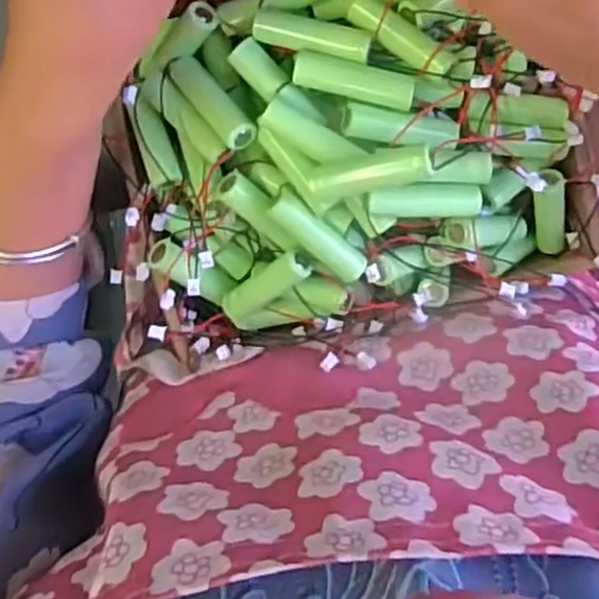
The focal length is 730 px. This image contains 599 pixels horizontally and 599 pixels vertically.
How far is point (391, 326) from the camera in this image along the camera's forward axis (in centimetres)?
34.0

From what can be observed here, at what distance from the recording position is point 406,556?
0.218 meters

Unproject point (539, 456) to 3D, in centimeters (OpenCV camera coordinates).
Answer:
(8.4, 5.4, 26.1)

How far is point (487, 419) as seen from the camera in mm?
282

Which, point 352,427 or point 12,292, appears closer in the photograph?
point 352,427

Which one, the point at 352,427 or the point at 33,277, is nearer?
the point at 352,427

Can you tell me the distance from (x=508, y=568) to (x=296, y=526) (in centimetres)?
6.5

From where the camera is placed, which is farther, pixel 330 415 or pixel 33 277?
pixel 33 277

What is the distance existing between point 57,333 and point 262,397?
0.368ft

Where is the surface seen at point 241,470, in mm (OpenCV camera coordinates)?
(-20, 60, 274)

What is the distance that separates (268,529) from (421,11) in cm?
20.1

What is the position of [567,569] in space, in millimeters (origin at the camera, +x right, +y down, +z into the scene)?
(80, 79, 225)

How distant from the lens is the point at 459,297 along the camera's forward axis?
345 mm

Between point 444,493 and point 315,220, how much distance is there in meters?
0.120

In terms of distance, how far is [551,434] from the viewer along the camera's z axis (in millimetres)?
266

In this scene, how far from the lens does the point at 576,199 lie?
32.8 centimetres

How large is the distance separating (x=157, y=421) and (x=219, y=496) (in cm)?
6.9

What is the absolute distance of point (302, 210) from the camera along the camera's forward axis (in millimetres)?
303

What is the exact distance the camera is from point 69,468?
0.321 m

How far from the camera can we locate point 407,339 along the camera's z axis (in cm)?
32.3

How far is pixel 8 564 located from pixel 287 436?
108 millimetres
